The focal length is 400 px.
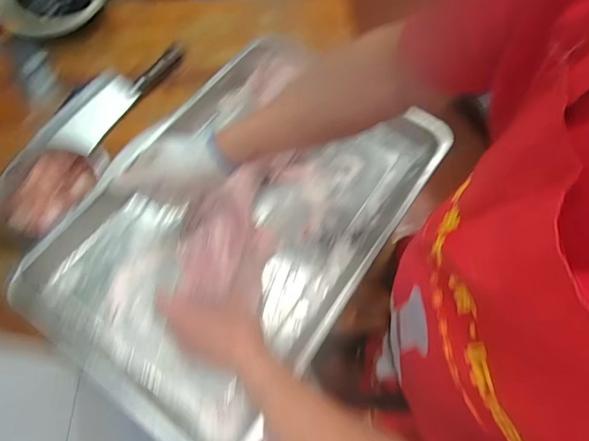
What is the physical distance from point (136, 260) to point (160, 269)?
0.039 meters

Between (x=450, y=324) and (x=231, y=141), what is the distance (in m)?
0.308

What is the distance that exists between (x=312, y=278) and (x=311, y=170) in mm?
181

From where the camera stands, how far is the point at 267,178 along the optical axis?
2.107 feet

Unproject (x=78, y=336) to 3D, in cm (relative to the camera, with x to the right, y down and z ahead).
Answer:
(-29.8, 16.0, 54.9)

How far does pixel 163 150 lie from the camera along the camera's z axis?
1.589 ft

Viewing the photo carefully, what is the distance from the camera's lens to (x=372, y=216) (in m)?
0.634

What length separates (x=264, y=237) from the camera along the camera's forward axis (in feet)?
1.988

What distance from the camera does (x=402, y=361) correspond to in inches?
16.82

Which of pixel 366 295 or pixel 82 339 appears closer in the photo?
pixel 82 339

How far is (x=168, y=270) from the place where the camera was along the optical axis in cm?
58.6

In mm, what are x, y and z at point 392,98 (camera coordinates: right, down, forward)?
(110, -137, 450)

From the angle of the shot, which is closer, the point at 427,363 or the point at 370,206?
the point at 427,363

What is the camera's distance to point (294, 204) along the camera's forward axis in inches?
24.85

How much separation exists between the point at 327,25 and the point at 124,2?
0.468 metres

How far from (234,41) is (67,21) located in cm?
36.5

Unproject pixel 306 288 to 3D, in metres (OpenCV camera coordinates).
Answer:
(0.017, 0.097, 0.580)

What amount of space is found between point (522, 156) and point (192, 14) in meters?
0.877

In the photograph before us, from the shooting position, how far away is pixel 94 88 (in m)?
0.774

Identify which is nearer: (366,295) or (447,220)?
(447,220)

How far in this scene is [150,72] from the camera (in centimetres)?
83.4

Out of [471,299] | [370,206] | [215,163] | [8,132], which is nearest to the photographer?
[471,299]

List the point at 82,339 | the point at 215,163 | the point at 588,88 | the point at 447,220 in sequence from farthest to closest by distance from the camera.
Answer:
the point at 82,339 → the point at 215,163 → the point at 447,220 → the point at 588,88
